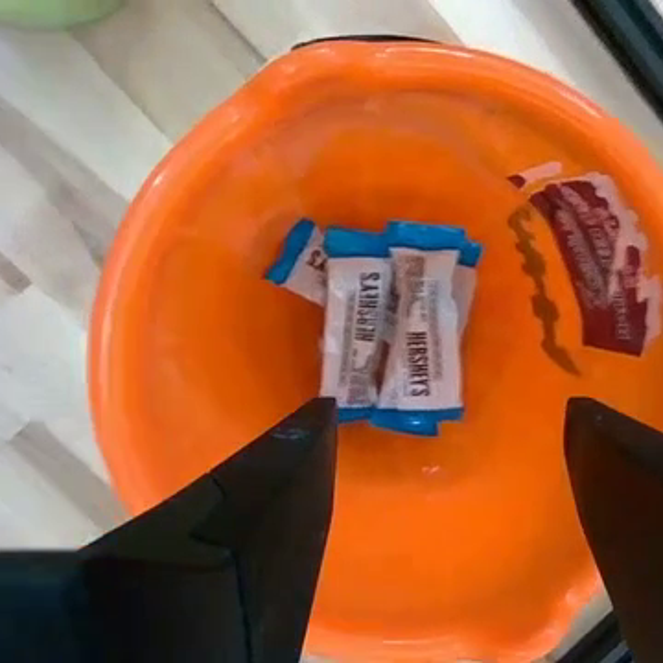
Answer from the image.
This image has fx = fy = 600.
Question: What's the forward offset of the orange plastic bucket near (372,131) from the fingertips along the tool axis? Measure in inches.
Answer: 4.0 inches

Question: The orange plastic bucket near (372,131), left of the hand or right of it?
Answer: Left

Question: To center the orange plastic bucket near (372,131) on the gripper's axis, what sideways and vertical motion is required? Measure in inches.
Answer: Left by 0.9 inches, up by 1.9 inches

